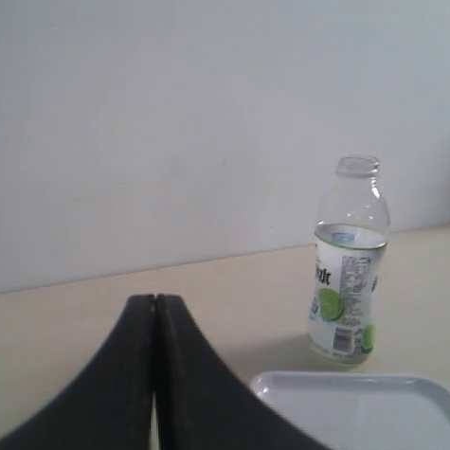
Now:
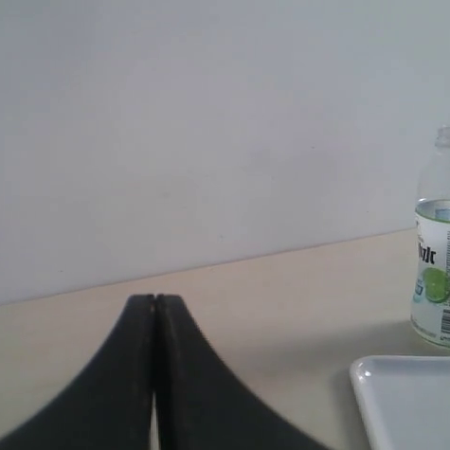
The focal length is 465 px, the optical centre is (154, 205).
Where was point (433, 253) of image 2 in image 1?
[328, 274]
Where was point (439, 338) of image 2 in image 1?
[331, 354]
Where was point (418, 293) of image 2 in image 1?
[313, 311]
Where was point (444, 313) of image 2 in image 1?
[336, 331]
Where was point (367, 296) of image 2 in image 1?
[267, 310]
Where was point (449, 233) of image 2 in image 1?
[344, 257]
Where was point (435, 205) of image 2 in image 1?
[332, 228]
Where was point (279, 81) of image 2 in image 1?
[196, 96]
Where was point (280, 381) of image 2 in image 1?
hidden
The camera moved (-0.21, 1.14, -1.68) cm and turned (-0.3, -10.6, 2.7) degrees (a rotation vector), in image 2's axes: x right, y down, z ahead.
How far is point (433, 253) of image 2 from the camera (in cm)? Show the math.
In image 1: (328, 274)
Lens distortion: small
Corrected for the turn = (328, 274) rotated by (0.3, 10.6, -2.7) degrees = (438, 267)
Shift in y = 267 - 253 = 14 px
Pixels from centre = 267 - 205 = 62 px
Depth = (focal length · move down - pixels from centre · move ahead) / shift = (465 · 1.14 - 62 · (-1.68)) / 14 = (530.1 - (-104.16)) / 14 = 634.26 / 14 = 45.3 cm
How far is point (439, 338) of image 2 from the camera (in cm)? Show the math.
In image 1: (331, 354)
Lens distortion: too large to triangulate
Depth ≈ 47.5 cm
